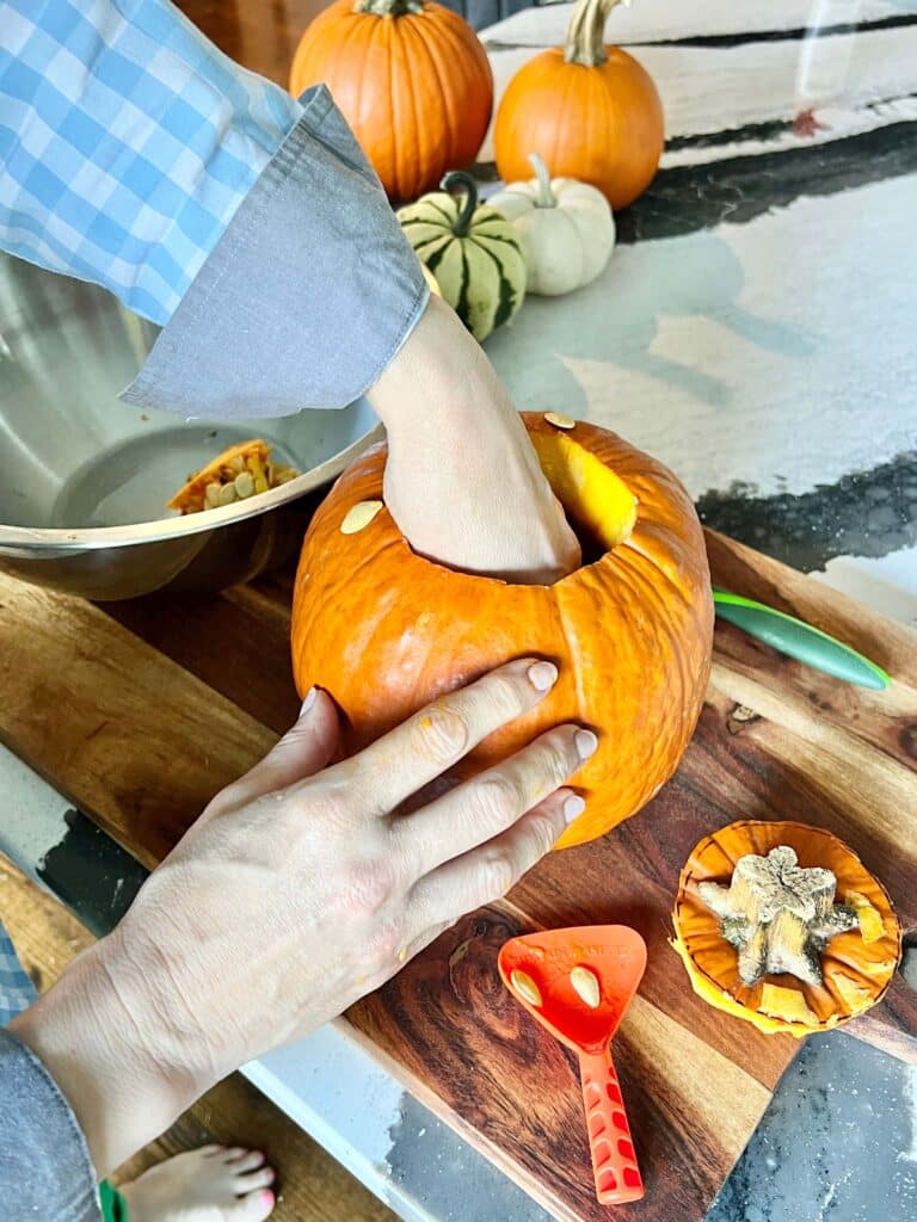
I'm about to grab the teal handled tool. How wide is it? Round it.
about 2 cm
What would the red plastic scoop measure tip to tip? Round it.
about 13 cm
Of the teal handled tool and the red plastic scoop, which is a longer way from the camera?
the teal handled tool
